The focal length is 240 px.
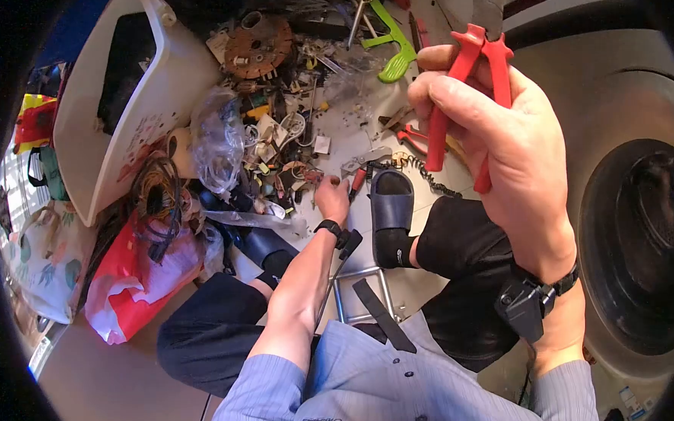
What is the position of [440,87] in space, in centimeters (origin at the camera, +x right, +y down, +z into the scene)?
(5.7, -7.0, 11.0)

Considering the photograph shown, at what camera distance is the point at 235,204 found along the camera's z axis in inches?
23.46

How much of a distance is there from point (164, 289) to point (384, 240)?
0.539 m

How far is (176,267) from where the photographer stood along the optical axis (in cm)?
46.9

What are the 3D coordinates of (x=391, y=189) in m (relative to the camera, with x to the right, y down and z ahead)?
(0.134, -0.051, 0.568)

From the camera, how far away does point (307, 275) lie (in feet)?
1.225

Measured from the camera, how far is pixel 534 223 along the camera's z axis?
0.336ft

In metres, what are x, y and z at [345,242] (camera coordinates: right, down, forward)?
(0.018, 0.065, 0.474)

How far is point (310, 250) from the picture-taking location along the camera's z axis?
16.56 inches

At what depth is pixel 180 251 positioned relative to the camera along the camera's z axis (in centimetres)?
50.5

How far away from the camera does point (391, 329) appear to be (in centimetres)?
36.5

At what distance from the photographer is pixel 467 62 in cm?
10.4

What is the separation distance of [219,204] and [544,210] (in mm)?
662

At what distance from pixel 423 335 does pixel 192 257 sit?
22.87 inches

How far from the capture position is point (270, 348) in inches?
10.22
